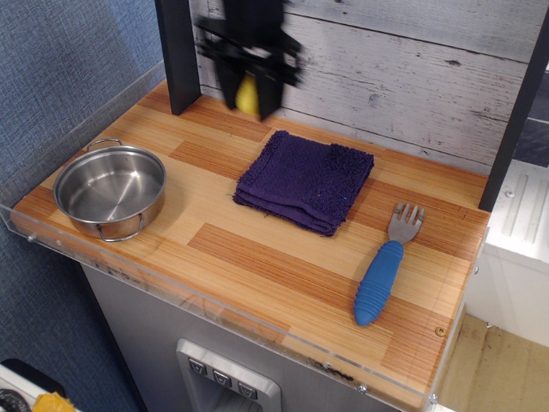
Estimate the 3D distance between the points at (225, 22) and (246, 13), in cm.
2.5
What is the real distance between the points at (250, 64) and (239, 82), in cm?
3.4
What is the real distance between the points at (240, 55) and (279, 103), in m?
0.050
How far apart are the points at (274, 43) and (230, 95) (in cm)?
7.1
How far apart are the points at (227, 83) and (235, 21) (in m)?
0.058
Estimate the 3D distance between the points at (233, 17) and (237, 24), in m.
0.005
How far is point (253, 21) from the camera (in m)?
0.381
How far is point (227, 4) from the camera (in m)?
0.381
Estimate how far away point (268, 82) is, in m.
0.398
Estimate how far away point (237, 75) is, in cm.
43.5
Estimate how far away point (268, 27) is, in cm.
39.7
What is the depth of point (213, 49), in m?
0.419
